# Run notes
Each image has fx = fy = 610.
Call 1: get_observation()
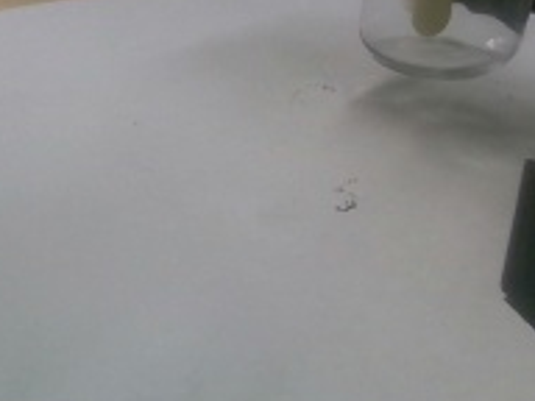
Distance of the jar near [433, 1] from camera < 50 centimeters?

Yes

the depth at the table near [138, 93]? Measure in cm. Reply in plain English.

The table near [138, 93] sits 34.4 centimeters from the camera.

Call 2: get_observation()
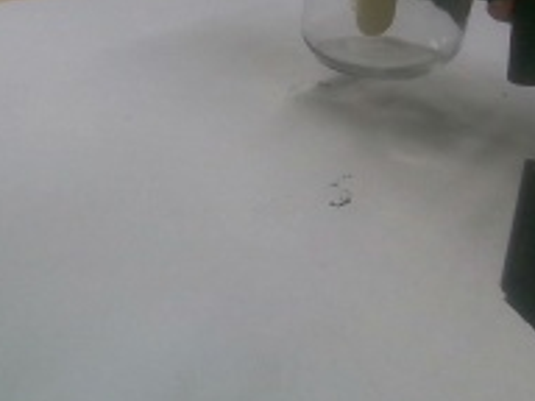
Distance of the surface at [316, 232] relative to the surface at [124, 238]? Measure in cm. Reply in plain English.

A straight line from the surface at [124, 238] to the surface at [316, 232] would be 8.0 centimeters long.

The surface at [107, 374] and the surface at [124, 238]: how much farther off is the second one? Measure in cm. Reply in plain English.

Compared with the surface at [107, 374], the surface at [124, 238] is farther from the lens by 5.2 centimeters.

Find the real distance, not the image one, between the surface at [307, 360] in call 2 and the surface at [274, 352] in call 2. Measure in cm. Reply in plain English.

The surface at [274, 352] in call 2 lies at a distance from the surface at [307, 360] in call 2 of about 1.1 centimeters.

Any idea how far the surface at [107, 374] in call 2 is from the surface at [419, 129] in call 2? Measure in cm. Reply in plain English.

As the crow flies, the surface at [107, 374] in call 2 to the surface at [419, 129] in call 2 is 23.9 centimeters.

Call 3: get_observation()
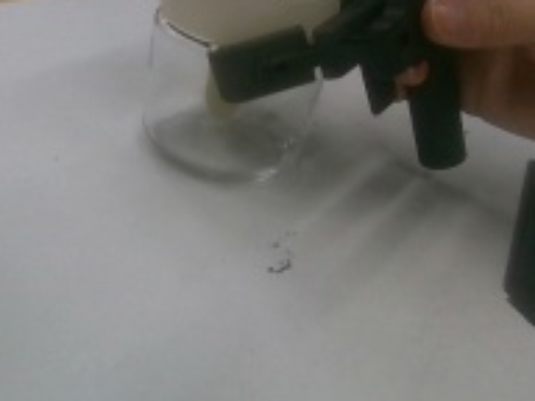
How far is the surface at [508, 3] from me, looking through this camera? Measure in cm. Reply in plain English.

The estimated depth of the surface at [508, 3] from the camera is 24.1 centimeters.

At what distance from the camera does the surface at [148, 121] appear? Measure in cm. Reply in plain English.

The camera is separated from the surface at [148, 121] by 29.6 centimeters.

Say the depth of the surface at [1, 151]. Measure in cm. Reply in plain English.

The photo places the surface at [1, 151] at a depth of 27.2 centimeters.

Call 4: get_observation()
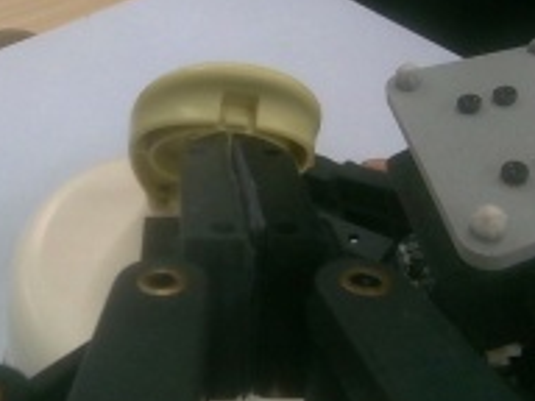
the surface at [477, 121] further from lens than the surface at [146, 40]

No

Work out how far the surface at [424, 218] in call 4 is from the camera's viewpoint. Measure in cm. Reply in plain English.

The range from the camera to the surface at [424, 218] in call 4 is 13.3 centimeters.

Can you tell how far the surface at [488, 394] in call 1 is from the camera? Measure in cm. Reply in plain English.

The distance from the camera to the surface at [488, 394] in call 1 is 20.9 centimeters.

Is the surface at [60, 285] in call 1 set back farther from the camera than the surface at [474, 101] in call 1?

No

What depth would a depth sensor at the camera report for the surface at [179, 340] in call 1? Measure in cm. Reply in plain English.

Relative to the camera, the surface at [179, 340] in call 1 sits at a depth of 20.1 centimeters.

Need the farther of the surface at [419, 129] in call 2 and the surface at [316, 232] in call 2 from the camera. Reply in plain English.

For the surface at [419, 129] in call 2 versus the surface at [316, 232] in call 2, the deeper object is the surface at [419, 129] in call 2.

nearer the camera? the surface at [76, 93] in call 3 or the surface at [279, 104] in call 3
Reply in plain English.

Of the surface at [279, 104] in call 3 and the surface at [76, 93] in call 3, the one nearer the lens is the surface at [279, 104] in call 3.

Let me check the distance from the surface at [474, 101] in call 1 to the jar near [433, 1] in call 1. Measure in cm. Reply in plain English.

Measured point to point, the surface at [474, 101] in call 1 and the jar near [433, 1] in call 1 are 11.5 centimeters apart.

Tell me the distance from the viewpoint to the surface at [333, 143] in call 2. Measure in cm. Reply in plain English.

The camera sees the surface at [333, 143] in call 2 at a depth of 32.6 centimeters.

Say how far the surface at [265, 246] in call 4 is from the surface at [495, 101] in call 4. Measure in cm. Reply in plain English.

The straight-line distance between the surface at [265, 246] in call 4 and the surface at [495, 101] in call 4 is 7.1 centimeters.

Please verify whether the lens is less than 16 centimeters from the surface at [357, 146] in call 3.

No

